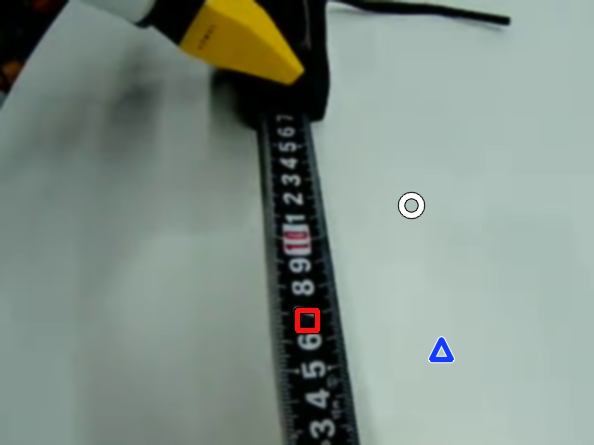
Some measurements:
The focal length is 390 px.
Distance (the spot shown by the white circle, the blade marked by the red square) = 7.1 centimeters
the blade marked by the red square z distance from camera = 12.5 centimeters
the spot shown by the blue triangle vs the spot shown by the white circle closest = the spot shown by the blue triangle
